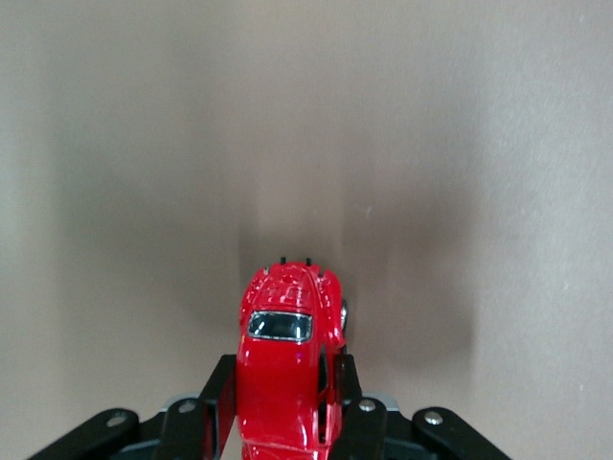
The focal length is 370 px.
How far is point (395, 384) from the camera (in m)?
0.169
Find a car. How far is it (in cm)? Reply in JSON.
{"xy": [292, 316], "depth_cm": 13.8}
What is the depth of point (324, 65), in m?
0.161
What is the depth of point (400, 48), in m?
0.151
